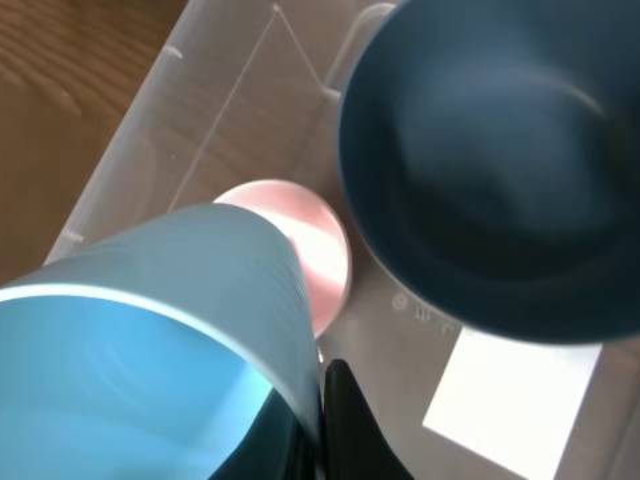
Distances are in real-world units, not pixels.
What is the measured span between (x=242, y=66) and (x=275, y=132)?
0.200 ft

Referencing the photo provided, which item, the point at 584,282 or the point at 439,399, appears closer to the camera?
the point at 584,282

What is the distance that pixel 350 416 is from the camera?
0.069m

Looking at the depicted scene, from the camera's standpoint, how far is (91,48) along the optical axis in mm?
343

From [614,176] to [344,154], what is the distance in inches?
5.68

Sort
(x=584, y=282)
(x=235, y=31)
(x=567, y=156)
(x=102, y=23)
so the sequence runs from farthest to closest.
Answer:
(x=102, y=23) → (x=235, y=31) → (x=567, y=156) → (x=584, y=282)

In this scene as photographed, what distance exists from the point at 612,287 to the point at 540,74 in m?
0.116

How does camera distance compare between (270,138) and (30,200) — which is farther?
(30,200)

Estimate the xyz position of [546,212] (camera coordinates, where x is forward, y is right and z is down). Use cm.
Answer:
(23.3, 12.1, -1.5)

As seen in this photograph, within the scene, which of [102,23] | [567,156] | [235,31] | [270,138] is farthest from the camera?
[102,23]

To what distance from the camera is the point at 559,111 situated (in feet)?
0.768

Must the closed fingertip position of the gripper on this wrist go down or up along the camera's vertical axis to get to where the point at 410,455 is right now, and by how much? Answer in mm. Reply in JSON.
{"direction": "down", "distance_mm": 89}

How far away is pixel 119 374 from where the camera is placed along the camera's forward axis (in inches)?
4.99

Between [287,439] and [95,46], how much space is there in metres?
0.380

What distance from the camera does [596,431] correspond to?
0.235 m

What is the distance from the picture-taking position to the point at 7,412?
10.1 centimetres

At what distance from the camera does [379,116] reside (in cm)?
21.6

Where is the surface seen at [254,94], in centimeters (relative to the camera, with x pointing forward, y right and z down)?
(31.0, -4.8, -10.5)

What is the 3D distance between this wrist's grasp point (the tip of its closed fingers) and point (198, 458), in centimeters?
5.5

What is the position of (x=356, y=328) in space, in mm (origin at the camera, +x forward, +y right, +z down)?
(266, 22, 54)

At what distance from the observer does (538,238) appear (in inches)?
9.10

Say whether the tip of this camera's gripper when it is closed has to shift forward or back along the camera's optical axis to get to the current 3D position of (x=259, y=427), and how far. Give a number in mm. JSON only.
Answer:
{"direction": "back", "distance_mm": 29}

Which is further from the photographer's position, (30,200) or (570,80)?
(30,200)

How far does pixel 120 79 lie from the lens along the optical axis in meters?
0.332

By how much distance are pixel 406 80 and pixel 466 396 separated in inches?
6.99

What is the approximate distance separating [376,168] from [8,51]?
0.347 meters

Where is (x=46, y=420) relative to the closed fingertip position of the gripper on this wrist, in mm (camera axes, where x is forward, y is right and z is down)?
(12, -67, 11)
